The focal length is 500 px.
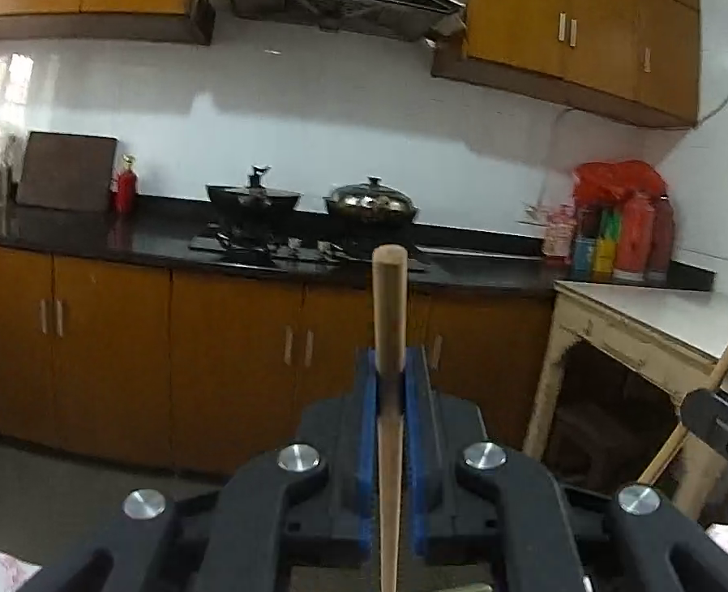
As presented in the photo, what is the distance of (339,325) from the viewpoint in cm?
143.9

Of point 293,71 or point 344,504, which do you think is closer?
point 344,504

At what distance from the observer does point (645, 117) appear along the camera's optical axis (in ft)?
5.984

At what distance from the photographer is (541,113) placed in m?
1.951

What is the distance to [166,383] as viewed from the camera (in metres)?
1.401

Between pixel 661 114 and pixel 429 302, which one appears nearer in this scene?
pixel 429 302

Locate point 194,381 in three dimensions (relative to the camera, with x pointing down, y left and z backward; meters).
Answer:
(0.262, 0.502, -1.414)

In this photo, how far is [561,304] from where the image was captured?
1455mm

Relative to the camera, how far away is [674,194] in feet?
6.156

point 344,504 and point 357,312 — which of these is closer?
point 344,504

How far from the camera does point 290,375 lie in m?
1.455

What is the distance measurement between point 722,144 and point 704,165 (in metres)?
0.132

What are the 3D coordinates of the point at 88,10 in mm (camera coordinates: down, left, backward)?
(-895, 925, -1251)

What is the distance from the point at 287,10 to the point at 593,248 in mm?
1538

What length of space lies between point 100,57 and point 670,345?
2.135 metres

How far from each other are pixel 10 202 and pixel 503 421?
2070mm

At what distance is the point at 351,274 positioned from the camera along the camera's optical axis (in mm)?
1429

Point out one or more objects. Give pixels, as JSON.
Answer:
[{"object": "chopstick", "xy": [390, 440]}]
